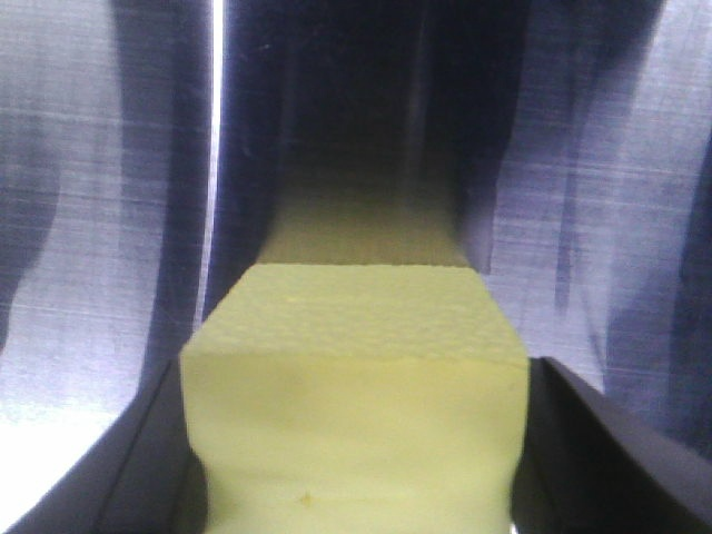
Operator: Give the depth of the point at x=586, y=347 relative to the camera. Roughly is fine. Don't use digits.
Robot: Six inches
Operator: need distance the point at x=458, y=185 to the point at x=52, y=334
Roughly is fine. Don't use digits.
Robot: Five inches
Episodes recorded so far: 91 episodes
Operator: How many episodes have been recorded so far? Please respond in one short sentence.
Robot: A total of 91 episodes have been recorded so far.
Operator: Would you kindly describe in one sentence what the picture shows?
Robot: The picture shows a pale yellow, block-like object between dark gripper fingers, in front of a scratched, reflective metal surface with bright glare.
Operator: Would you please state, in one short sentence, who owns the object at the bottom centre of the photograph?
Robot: The owner of that object cannot be determined from the photograph.
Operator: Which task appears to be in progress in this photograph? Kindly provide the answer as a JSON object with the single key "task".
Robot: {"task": "holding a pale yellow block against or near a shiny metal surface, possibly to wipe it or to move the block"}
Operator: What distance separates the block at x=356, y=401 from the camera? Roughly is fine. Don't use digits.
Robot: Three inches
